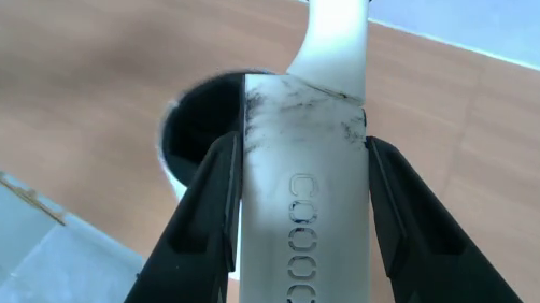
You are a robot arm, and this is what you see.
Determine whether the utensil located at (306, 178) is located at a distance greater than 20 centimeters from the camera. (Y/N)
N
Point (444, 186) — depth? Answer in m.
about 0.514 meters
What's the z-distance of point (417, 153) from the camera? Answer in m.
about 0.550 meters
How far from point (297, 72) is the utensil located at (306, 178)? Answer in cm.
about 4.0 centimeters
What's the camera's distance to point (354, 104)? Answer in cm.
about 12.9 centimeters
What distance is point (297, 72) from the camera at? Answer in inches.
about 5.2 inches
